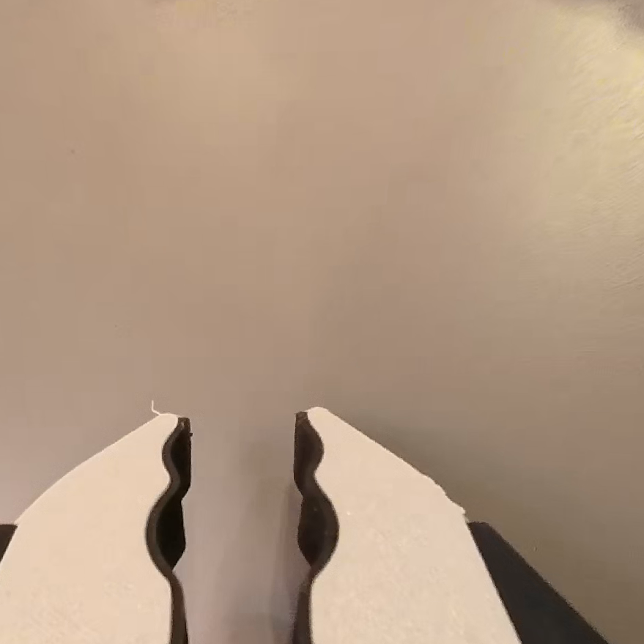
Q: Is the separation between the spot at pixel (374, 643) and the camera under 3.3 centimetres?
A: no
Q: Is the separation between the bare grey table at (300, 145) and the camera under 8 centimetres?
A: no
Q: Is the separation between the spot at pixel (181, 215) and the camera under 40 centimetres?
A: yes
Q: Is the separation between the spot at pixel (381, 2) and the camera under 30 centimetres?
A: yes
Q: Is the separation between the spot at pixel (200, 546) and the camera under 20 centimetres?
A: yes
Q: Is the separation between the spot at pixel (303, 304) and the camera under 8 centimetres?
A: no
